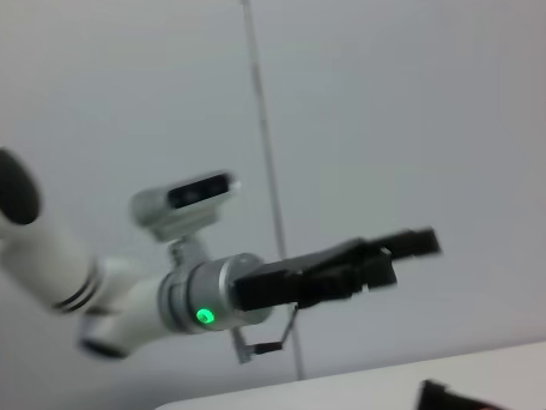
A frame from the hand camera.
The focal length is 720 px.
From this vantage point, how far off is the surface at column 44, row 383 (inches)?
Roughly 33.9 inches.
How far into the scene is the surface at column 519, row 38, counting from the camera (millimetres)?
I'd say 867 millimetres.
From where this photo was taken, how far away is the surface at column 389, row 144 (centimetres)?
Approximately 86.5 centimetres.
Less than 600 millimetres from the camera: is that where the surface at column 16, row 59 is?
no
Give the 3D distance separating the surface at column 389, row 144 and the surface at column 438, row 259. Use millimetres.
My estimate is 153 millimetres.
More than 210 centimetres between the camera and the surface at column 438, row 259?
no
